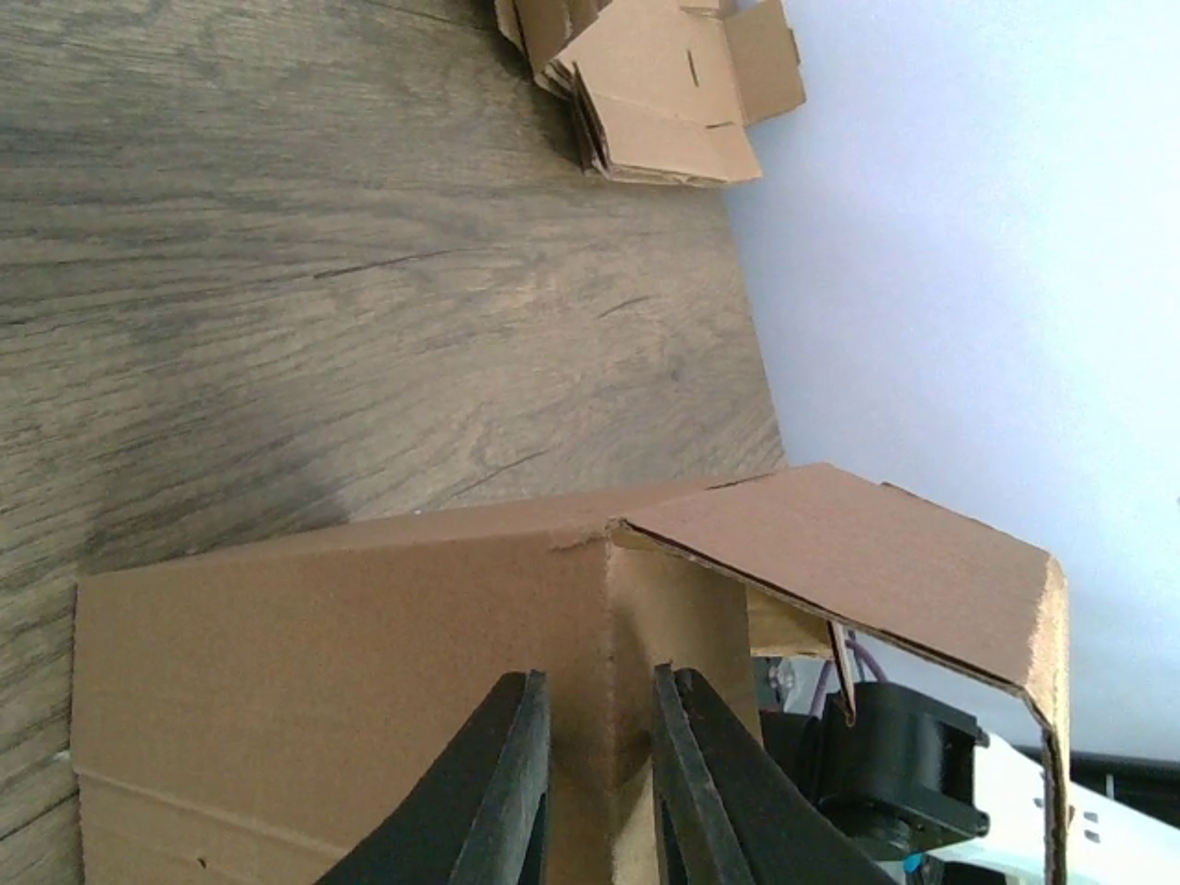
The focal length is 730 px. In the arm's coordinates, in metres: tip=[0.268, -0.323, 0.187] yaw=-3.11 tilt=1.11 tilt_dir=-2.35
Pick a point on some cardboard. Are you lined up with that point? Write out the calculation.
Cardboard: at (268, 690)
Where the gripper would land if it went straight down: (445, 699)
Gap right in the image ≈ 0.000 m
Gap up in the image ≈ -0.001 m
Image right, in the arm's axes = (cos(yaw), sin(yaw)) = (cos(-3.11), sin(-3.11)) = (-1.000, -0.032)
Image up, in the arm's axes = (-sin(yaw), cos(yaw)) = (0.032, -1.000)
Move = gap right × image right + gap up × image up = 0.000 × (-1.000, -0.032) + (-0.001) × (0.032, -1.000) = (0.000, 0.001) m
Goal = tip + move = (0.268, -0.323) + (0.000, 0.001) = (0.268, -0.322) m
Distance to move = √(0.000² + 0.001²) = 0.001 m
Lined up (within 0.02 m)? 0.001 < 0.02, so yes
